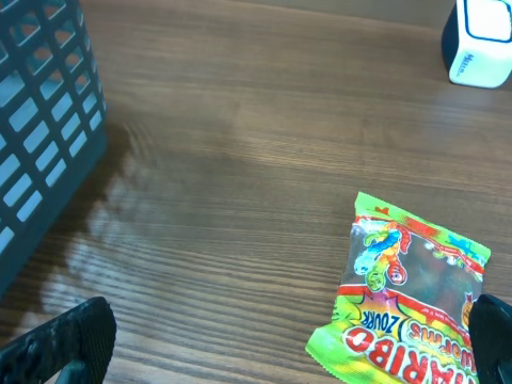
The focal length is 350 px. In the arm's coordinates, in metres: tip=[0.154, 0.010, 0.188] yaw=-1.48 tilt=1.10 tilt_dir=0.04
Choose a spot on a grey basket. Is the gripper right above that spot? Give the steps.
Grey basket: at (29, 106)
Spot straight below the gripper: below the image
Gap right in the image ≈ -0.186 m
Gap up in the image ≈ 0.168 m
Image right, in the arm's axes = (cos(yaw), sin(yaw)) = (cos(-1.48), sin(-1.48)) = (0.091, -0.996)
Image up, in the arm's axes = (-sin(yaw), cos(yaw)) = (0.996, 0.091)
Move = gap right × image right + gap up × image up = -0.186 × (0.091, -0.996) + 0.168 × (0.996, 0.091) = (0.150, 0.201) m
New position = tip + move = (0.154, 0.010) + (0.150, 0.201) = (0.304, 0.211) m
Length of the move = √(0.150² + 0.201²) = 0.251 m
Lined up (within 0.02 m)? 0.251 ≥ 0.02, so no
